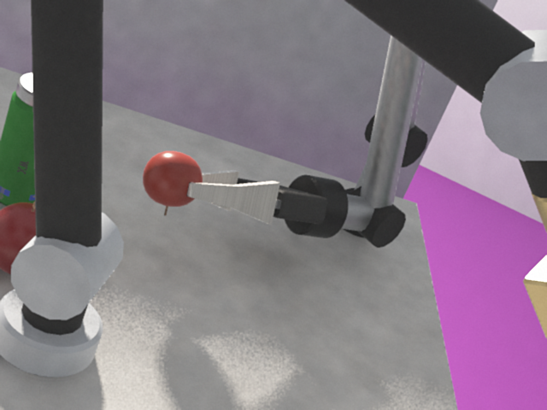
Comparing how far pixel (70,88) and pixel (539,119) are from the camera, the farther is pixel (70,88).
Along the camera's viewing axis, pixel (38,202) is 892 millimeters out.
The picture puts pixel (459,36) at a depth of 733 millimeters.
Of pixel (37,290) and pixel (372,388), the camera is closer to pixel (37,290).
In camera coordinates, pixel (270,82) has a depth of 1526 millimeters.
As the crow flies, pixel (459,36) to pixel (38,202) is 373 millimeters.
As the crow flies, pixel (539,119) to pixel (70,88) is 355 millimeters.
